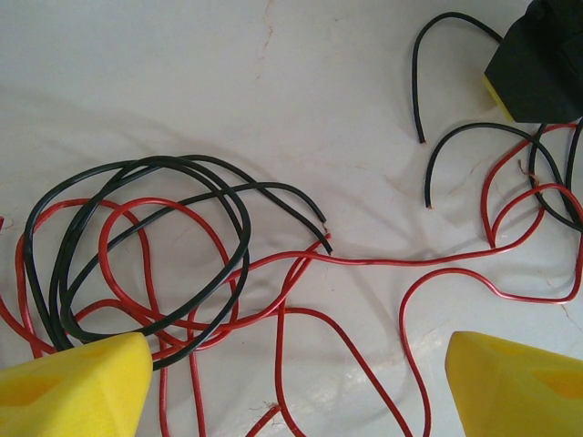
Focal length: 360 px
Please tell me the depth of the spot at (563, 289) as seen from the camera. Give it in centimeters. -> Approximately 23.8 centimetres
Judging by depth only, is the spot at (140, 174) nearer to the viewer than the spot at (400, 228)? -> Yes
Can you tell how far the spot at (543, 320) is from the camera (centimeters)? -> Approximately 23.2 centimetres
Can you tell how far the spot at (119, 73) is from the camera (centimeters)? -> Approximately 19.1 centimetres
